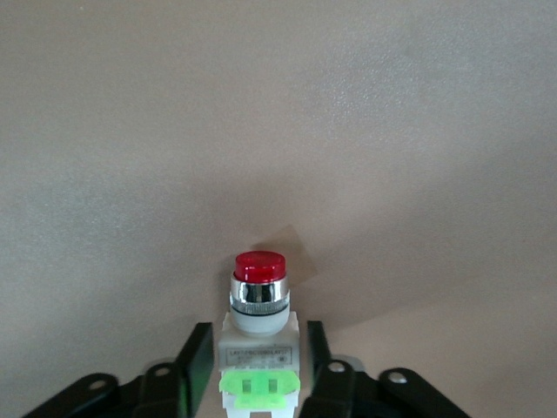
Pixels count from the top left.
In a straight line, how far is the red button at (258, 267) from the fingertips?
Approximately 4.2 centimetres
